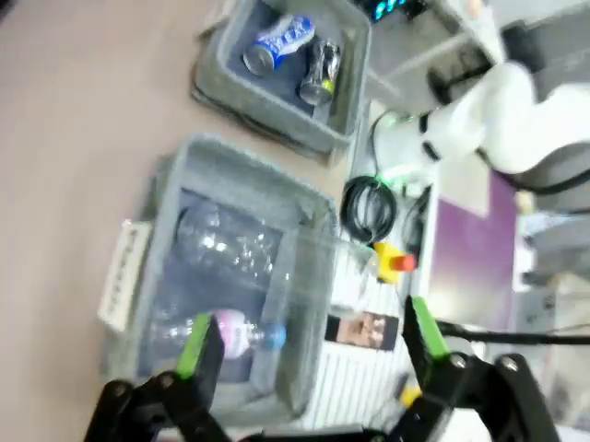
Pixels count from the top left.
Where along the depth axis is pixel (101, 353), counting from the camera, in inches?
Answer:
12.0
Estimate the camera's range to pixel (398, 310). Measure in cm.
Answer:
78.6
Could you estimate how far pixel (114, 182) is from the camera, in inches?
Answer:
13.4
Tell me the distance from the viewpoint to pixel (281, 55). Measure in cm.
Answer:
44.5
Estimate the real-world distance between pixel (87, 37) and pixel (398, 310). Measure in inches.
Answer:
32.9
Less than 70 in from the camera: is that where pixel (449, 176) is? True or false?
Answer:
true
